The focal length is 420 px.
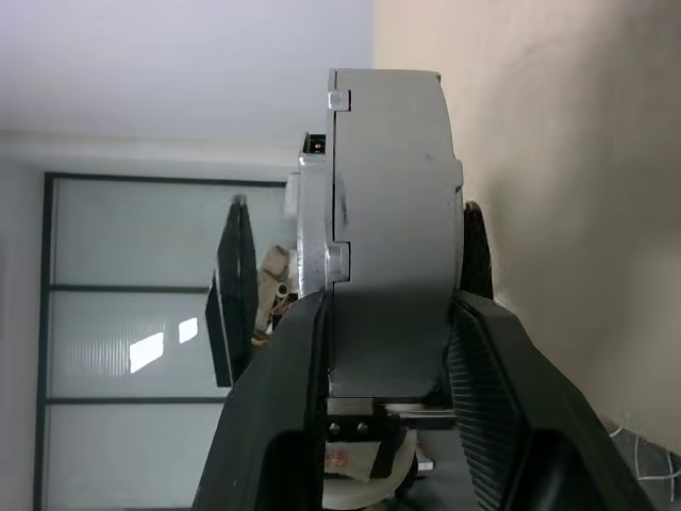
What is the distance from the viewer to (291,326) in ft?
0.251

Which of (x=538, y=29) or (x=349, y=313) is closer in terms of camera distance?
(x=349, y=313)

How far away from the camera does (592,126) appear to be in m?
0.162

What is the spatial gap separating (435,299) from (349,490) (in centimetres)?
11.9

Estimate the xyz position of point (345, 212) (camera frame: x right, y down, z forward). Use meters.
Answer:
(0.002, -0.009, 0.087)

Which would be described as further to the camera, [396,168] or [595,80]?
[595,80]

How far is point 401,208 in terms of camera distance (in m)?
0.087

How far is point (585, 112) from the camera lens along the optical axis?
165mm

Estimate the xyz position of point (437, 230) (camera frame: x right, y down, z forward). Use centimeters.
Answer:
(2.1, -0.5, 8.6)

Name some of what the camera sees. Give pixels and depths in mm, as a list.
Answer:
- lid (396, 202): 87 mm

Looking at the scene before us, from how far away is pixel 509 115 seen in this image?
8.88 inches

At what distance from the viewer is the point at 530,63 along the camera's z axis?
205 millimetres

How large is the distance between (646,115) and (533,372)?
120mm

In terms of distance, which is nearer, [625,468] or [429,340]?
[625,468]

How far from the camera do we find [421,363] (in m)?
0.095

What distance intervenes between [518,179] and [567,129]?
41mm

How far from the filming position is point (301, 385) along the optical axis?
0.063 m
